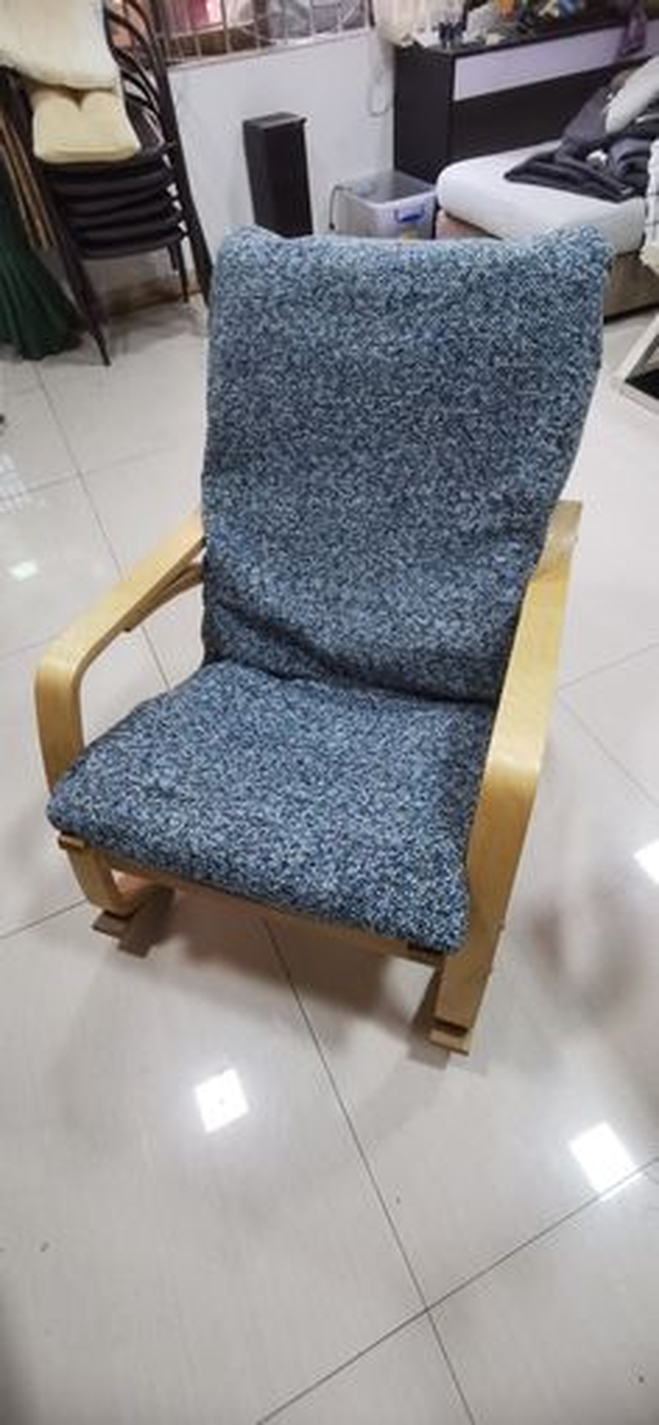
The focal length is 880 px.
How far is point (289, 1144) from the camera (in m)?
1.252
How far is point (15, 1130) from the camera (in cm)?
128.2
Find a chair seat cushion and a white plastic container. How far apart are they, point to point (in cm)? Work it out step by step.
Chair seat cushion: at (291, 797), depth ≈ 113.4 cm
White plastic container: at (386, 208), depth ≈ 311.6 cm
Offset across the image ≈ 190.3 cm
Depth offset = 311.6 − 113.4 = 198.2 cm
Total distance = √(offset across the image² + depth offset²) = √(190.3² + 198.2²) = 274.8 cm
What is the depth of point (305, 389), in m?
1.224
